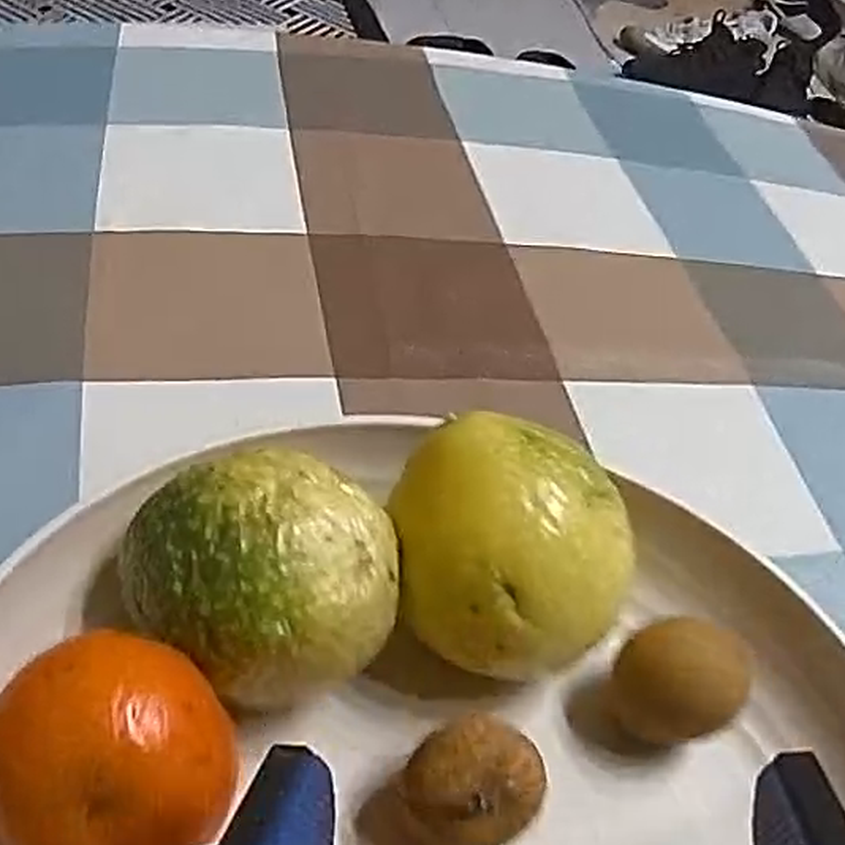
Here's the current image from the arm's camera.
Q: Turn the photo upside down with a half-turn. Is the green-speckled lemon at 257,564 then to the left or right of the yellowish fruit at 679,671?
A: right
Q: If x runs from the photo's left edge rightward, is the green-speckled lemon's x minus the yellowish fruit at 679,671's x negative?
A: yes
